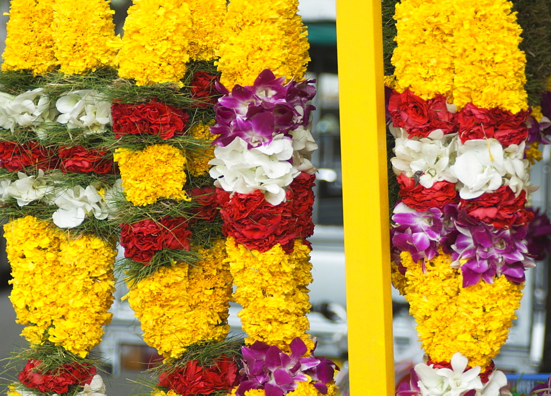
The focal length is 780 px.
The straight-line distance between the yellow marigold garland at pixel column 60, row 284 and the purple flower cluster at pixel column 463, row 243 is 40 centimeters.
The estimated distance from the spot at column 100, row 183 to the white flower cluster at pixel column 461, row 162 is 36 centimeters.
The spot at column 401, row 43 lies at a distance from the spot at column 238, row 205 of about 21 centimeters.
From the viewpoint of this photo, the purple flower cluster at pixel column 463, row 243 is 71 centimeters away.
